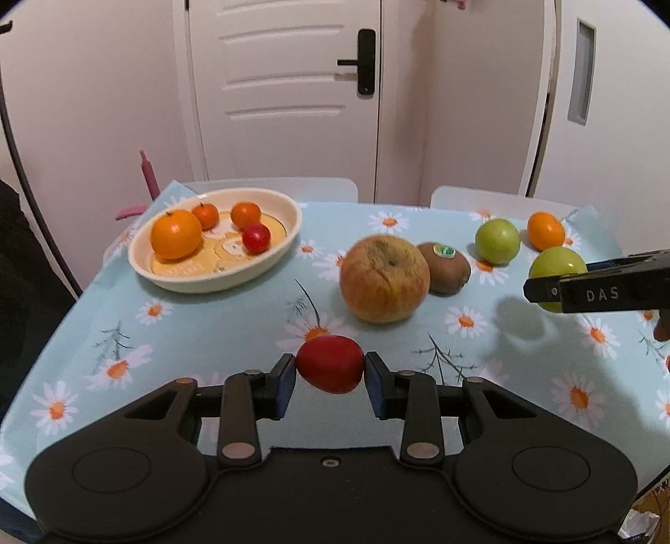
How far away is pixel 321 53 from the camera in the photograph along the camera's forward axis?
3.042 ft

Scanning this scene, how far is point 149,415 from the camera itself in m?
0.077

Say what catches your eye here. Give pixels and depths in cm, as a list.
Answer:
- daisy-print table (209,318): 26.4 cm
- small red oval fruit (330,364): 14.0 cm

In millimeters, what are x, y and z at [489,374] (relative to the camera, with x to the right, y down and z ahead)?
(123, 66, 215)

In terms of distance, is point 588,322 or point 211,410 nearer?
point 211,410

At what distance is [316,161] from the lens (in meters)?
1.231

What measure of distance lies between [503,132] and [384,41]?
738 millimetres

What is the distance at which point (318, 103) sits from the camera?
3.498 feet

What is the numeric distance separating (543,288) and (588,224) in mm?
330

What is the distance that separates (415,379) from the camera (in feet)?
0.331

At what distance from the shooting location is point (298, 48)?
917 mm

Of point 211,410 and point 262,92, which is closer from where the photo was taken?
point 211,410

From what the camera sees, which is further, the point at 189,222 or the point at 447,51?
the point at 447,51

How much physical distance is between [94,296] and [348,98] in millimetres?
1128

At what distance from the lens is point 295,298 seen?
28.3 centimetres

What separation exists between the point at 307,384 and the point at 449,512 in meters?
0.179

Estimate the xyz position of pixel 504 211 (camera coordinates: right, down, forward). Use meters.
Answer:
(0.257, -0.117, 0.404)

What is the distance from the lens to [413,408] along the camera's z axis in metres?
0.081
